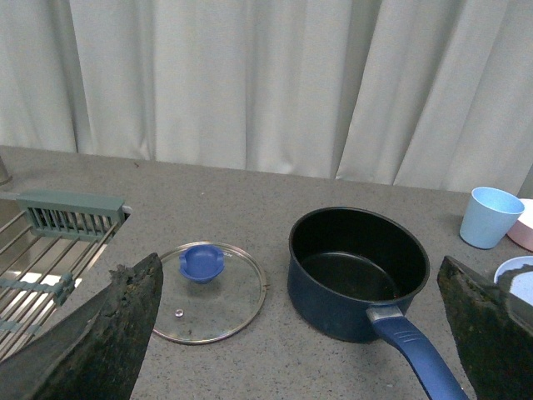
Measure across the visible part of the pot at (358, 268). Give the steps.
Actual span ≈ 14.5 cm
Opposite edges: (362, 342), (421, 245)
Apparent span = √((421 − 362)² + (342 − 245)²) = 114 px
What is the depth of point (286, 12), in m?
0.564
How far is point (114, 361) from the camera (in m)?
0.073
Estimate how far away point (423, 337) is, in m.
0.302
